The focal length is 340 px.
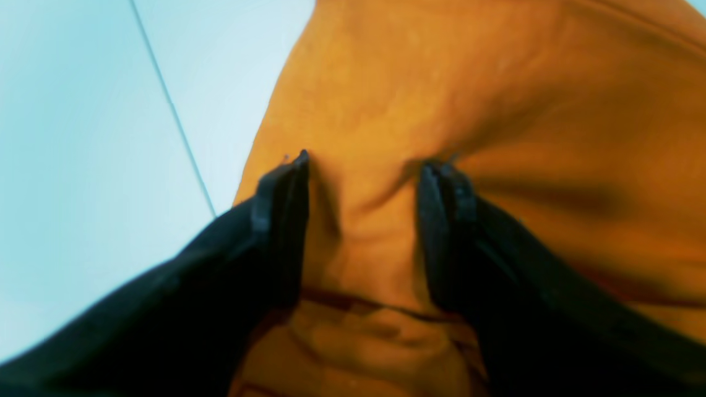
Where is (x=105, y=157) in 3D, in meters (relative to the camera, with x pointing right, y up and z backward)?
(-0.115, 0.019, -0.162)

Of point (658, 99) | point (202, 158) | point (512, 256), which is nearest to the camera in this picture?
point (512, 256)

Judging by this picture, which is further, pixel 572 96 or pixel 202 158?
pixel 202 158

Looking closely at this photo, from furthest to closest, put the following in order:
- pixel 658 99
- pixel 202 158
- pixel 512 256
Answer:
1. pixel 202 158
2. pixel 658 99
3. pixel 512 256

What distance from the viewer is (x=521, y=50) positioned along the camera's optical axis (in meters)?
0.10

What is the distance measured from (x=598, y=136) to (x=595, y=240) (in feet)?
0.10

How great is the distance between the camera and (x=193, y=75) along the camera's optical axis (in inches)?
6.00

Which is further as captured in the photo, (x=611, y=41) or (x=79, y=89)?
(x=79, y=89)

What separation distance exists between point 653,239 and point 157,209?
18.3 cm

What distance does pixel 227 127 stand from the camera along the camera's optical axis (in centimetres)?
14.5

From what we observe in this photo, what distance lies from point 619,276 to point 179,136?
17.2 cm

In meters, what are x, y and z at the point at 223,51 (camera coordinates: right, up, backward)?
(-0.055, 0.063, -0.149)

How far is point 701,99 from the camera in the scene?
0.09 metres

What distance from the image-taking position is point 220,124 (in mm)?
146

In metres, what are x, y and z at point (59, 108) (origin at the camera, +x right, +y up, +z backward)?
(-0.147, 0.045, -0.175)

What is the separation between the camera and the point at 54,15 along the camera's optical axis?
184 mm

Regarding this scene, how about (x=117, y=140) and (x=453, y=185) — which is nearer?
(x=453, y=185)

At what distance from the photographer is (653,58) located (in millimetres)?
93

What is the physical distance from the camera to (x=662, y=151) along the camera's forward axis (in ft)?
0.30

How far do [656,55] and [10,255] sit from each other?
281mm

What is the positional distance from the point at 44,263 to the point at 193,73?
118mm

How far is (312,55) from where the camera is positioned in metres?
0.12

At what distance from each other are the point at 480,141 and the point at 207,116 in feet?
0.37
